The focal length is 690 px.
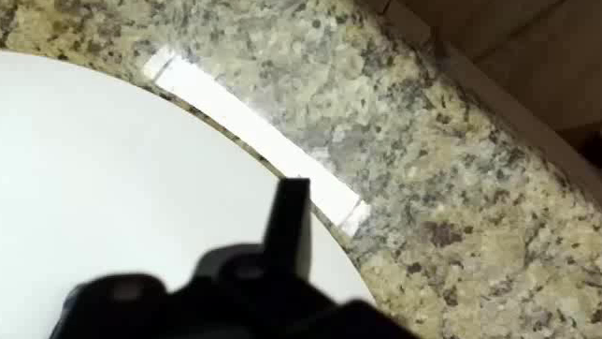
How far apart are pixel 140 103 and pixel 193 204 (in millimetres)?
61

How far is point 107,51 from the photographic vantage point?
36.2 cm

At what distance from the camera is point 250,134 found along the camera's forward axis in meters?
0.362

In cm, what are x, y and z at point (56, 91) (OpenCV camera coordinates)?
(-12.7, -4.2, 37.5)

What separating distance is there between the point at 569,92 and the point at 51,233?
0.982 metres

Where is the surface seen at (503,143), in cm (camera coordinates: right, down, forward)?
(10.3, -1.3, 34.0)

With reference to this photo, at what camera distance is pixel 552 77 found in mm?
1156

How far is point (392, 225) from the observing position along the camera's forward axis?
36.4cm

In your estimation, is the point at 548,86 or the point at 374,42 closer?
the point at 374,42

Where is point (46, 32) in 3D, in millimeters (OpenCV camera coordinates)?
(-130, -71, 365)

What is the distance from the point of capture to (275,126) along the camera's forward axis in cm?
35.8

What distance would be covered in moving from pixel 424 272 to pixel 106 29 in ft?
0.686

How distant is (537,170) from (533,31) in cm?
87.8

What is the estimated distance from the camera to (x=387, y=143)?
1.149 feet

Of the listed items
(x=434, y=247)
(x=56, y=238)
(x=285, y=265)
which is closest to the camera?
(x=285, y=265)

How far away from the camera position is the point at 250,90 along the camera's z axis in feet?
1.164

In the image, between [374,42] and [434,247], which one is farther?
[434,247]

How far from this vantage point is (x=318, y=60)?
34.3cm

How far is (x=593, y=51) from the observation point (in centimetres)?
112.9

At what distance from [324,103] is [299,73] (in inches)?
0.78

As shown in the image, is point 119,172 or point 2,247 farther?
point 2,247

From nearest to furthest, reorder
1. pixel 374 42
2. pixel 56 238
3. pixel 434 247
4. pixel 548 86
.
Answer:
pixel 374 42, pixel 434 247, pixel 56 238, pixel 548 86

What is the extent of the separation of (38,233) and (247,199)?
0.126 metres
